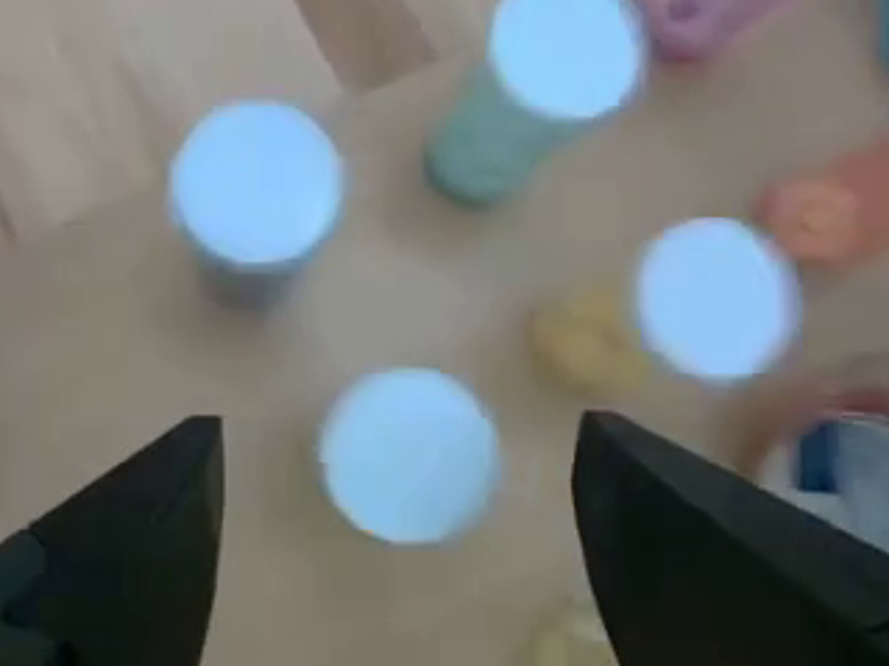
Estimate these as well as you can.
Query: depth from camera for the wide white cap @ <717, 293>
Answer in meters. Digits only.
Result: 0.14
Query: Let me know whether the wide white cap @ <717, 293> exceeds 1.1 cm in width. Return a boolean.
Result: True
